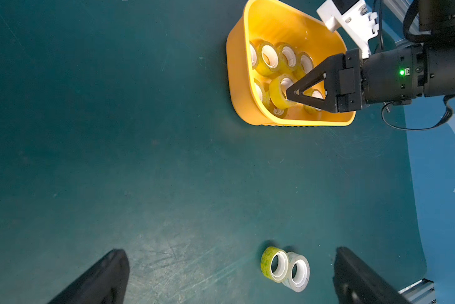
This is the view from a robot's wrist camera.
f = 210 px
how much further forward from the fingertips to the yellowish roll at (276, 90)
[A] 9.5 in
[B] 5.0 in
A
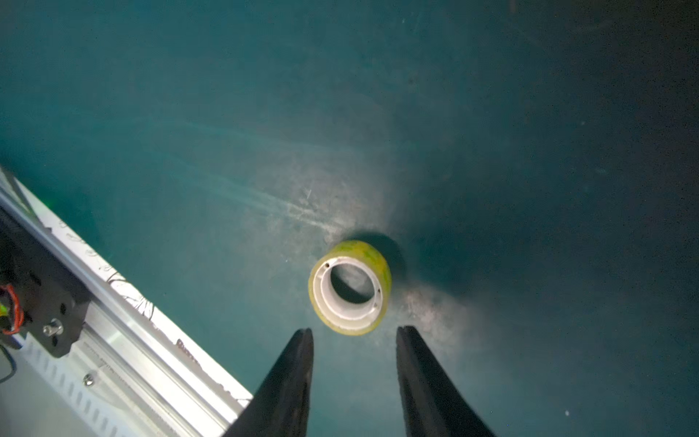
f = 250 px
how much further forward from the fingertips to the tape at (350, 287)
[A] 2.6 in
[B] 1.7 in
B
